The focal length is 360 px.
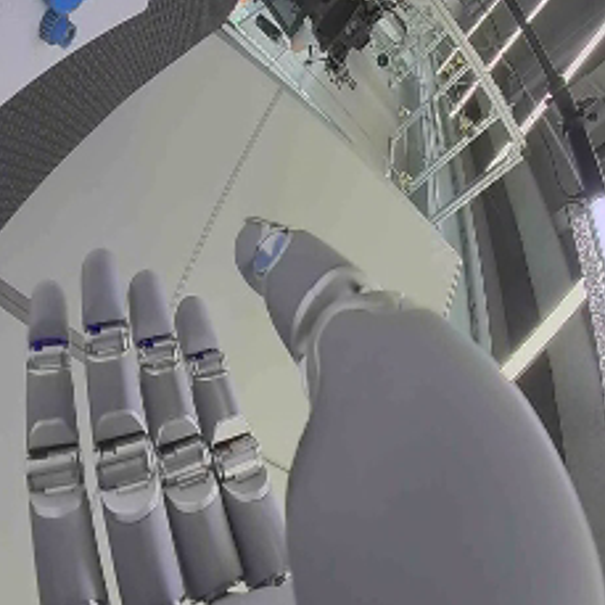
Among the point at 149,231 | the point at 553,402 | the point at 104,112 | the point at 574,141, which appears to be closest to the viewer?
the point at 104,112

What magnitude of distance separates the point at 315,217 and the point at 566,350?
77.71 inches

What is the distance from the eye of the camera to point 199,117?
1.320 m

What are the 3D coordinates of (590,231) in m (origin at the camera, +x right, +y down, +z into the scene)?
(0.541, -0.129, 0.550)

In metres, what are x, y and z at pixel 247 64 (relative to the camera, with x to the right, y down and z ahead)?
(-0.222, -0.771, 1.344)

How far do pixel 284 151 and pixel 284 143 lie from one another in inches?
1.04

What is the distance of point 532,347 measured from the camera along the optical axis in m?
1.629

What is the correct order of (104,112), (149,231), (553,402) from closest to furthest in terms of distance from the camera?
(104,112), (149,231), (553,402)

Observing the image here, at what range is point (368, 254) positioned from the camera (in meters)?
1.545

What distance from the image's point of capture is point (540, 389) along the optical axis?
217.9 cm

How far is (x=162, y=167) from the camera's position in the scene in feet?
4.196

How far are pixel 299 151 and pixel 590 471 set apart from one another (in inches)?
87.81

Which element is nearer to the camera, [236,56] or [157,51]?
[157,51]

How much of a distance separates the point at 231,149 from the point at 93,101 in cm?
104.3

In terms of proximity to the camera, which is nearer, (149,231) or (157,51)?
(157,51)

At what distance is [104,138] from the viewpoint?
1.188m

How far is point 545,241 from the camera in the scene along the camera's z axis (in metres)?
2.481

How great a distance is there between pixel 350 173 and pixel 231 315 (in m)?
0.694

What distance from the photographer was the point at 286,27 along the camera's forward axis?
2.074 meters

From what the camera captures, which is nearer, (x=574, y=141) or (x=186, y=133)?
(x=574, y=141)

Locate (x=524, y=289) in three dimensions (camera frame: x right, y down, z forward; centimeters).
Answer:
(173.3, -13.2, 250.6)

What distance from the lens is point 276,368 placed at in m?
1.438

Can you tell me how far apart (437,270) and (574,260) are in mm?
1443
